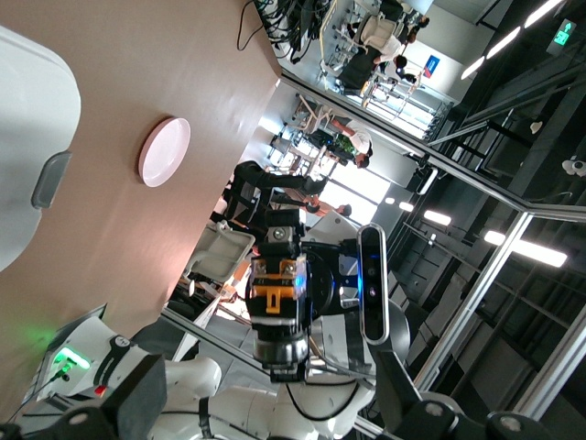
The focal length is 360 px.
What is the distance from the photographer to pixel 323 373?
514mm

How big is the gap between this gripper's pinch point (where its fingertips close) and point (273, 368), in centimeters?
15.1

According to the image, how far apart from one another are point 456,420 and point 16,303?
2.624 feet

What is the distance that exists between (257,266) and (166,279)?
1247 mm

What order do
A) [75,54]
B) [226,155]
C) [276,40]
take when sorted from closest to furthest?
[75,54], [276,40], [226,155]

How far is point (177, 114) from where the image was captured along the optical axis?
0.86 metres

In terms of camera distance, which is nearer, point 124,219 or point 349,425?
point 349,425

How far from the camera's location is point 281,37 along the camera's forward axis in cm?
118.6

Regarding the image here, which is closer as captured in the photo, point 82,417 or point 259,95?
point 82,417

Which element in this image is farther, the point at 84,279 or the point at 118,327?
the point at 118,327

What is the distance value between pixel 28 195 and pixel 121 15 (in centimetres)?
35.3

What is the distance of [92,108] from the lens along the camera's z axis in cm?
58.3

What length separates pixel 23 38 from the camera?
11.42 inches

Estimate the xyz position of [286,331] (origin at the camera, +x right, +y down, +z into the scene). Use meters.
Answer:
(-0.008, 0.087, 0.287)

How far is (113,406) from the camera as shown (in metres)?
0.11

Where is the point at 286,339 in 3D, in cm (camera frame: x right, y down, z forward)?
(-0.8, 9.4, 28.9)

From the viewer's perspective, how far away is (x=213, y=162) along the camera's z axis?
1.27 metres

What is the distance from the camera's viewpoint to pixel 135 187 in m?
0.85

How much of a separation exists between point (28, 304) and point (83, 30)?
52.3 cm

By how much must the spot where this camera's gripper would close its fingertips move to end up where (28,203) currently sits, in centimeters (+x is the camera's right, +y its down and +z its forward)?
(-26.1, -8.3, 19.2)

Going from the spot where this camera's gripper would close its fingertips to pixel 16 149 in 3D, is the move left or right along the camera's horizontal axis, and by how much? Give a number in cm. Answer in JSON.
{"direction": "left", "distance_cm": 23.9}

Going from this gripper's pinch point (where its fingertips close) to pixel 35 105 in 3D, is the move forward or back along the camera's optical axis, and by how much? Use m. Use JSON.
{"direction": "forward", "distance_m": 0.145}

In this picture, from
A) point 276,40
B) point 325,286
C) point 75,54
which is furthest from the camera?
point 276,40

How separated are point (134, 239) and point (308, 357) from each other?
814 millimetres

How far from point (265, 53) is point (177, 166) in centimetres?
52.9

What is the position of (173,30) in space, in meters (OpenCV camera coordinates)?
(-0.237, -0.374, 0.682)

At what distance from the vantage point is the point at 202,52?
820mm
